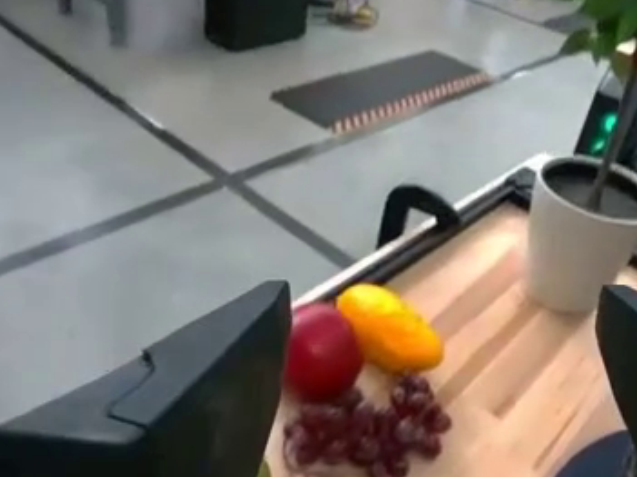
- If I'm looking through this camera, how far away is the surface at (x=245, y=153) (metres)? Answer in JSON.
- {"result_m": 2.66}
- Along the camera's viewing axis, how much farther is the surface at (x=552, y=20) than the surface at (x=0, y=213) (metres)? Answer in JSON.
- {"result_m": 2.71}
- Can you tell if the surface at (x=271, y=176) is closer to the camera than the surface at (x=432, y=231)? Answer in JSON.
- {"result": false}
- Which one's further back, the surface at (x=362, y=211) or the surface at (x=441, y=456)? Answer in JSON.
- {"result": "surface at (x=362, y=211)"}
- How far is the surface at (x=432, y=231) from the surface at (x=362, y=211) (metres)? Answer in JSON.
- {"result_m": 1.67}
